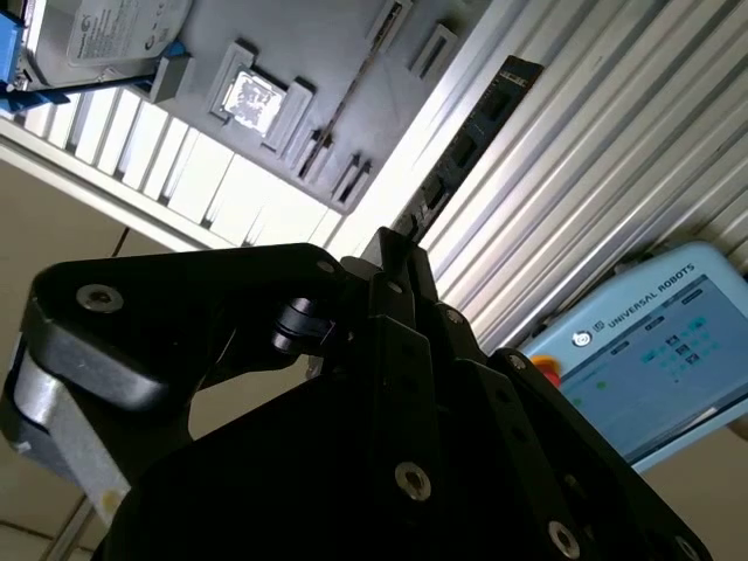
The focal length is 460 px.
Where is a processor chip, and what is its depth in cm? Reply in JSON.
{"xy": [253, 99], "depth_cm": 33.3}
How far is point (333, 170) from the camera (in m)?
0.368
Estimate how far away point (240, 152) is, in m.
0.364
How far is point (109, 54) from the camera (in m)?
0.253
